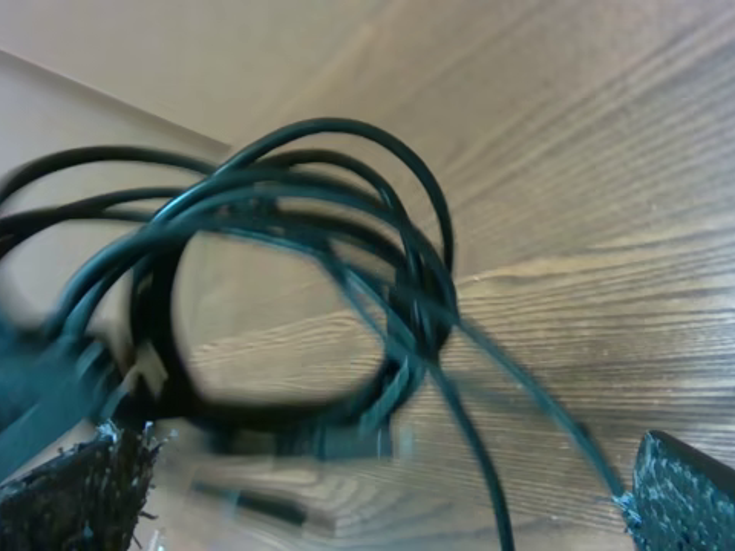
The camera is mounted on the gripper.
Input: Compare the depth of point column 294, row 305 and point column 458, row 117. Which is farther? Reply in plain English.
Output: Between point column 294, row 305 and point column 458, row 117, the more distant from the lens is point column 294, row 305.
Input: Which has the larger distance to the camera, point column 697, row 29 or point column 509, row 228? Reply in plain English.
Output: Of point column 697, row 29 and point column 509, row 228, the one farther from the camera is point column 509, row 228.
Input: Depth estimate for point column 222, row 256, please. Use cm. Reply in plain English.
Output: The distance from the camera to point column 222, row 256 is 86.6 cm.
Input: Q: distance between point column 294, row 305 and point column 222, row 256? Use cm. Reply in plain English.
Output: Point column 294, row 305 and point column 222, row 256 are 30.6 cm apart.
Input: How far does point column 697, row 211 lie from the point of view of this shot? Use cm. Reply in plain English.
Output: Point column 697, row 211 appears at a camera distance of 25.5 cm.
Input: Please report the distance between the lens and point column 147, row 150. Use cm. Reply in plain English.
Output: The depth of point column 147, row 150 is 92.5 cm.
